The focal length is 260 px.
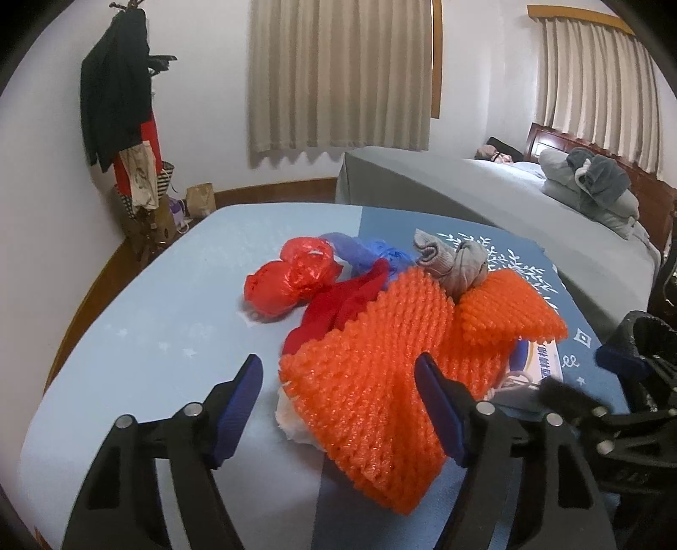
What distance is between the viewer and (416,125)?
1.906 metres

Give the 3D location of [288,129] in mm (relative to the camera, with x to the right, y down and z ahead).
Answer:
(-374, -1194, 1665)

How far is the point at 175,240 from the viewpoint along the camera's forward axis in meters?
1.457

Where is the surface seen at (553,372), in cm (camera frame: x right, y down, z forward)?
(15.0, 5.9, 12.6)

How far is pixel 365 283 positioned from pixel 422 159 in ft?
4.523

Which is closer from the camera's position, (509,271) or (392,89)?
(509,271)

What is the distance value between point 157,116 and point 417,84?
2145 millimetres

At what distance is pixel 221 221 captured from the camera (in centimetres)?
38.9

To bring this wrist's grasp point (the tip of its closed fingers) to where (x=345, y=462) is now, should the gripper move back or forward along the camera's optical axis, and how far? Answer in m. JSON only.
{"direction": "back", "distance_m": 0.041}

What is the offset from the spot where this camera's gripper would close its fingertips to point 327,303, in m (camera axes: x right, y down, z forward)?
(-0.008, -0.022, 0.081)

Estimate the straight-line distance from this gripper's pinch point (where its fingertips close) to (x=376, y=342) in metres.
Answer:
0.021

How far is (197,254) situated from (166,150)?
1886 mm

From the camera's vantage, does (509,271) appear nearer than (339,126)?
Yes

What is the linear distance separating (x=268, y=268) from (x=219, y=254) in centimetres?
13.6

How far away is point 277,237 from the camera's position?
336 mm

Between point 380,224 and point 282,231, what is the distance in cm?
14.4

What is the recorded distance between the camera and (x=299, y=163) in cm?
191.1

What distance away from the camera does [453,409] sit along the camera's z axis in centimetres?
7.3

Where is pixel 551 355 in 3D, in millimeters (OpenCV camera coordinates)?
(159, 50, 139)

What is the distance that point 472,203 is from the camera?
742mm

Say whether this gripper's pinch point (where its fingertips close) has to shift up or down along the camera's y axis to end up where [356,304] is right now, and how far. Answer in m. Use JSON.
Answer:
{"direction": "up", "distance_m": 0.023}

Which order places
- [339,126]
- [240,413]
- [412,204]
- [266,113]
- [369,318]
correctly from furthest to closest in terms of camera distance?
[339,126] > [266,113] > [412,204] > [369,318] > [240,413]

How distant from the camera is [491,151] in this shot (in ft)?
7.147

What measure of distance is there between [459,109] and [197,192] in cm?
261.1

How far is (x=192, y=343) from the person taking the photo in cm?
18.7

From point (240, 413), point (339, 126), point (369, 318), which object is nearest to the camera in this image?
point (240, 413)

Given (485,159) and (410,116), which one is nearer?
(410,116)
